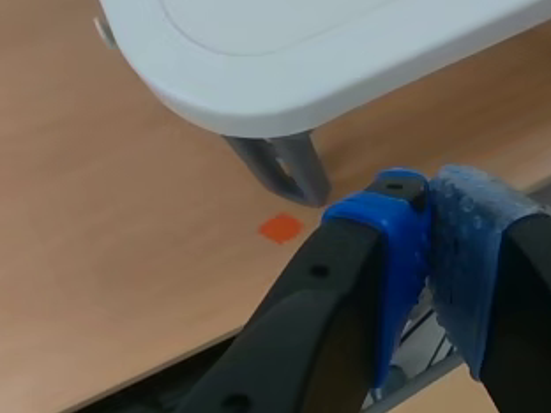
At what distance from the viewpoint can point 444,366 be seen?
0.427m

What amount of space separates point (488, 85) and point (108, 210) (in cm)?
27.2

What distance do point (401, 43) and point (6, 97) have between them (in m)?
0.364

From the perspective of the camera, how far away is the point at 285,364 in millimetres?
76

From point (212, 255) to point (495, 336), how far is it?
0.374m

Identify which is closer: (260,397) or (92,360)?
(260,397)

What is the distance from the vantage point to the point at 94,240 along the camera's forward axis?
0.487 metres

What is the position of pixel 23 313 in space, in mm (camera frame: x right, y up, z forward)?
(-164, -70, 484)

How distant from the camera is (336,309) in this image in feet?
0.279

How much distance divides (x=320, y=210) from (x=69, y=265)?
171 mm

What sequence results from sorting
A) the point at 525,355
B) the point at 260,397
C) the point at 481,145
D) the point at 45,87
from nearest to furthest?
the point at 260,397, the point at 525,355, the point at 481,145, the point at 45,87

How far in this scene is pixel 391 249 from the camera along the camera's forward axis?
4.20 inches

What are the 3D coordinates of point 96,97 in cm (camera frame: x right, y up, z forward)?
(-12.5, 7.8, 50.9)

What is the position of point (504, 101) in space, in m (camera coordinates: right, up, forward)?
(0.156, 0.072, 0.456)

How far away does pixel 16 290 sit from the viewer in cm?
48.8

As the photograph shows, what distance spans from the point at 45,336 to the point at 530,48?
1.242 feet

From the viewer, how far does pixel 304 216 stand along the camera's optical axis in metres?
0.465

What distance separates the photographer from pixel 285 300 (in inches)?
3.43

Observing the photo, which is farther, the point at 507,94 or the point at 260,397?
the point at 507,94

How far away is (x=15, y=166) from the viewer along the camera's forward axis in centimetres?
50.8

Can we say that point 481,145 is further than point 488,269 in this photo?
Yes

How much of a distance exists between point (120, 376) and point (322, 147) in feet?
0.649

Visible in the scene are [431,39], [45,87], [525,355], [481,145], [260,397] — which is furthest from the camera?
[45,87]
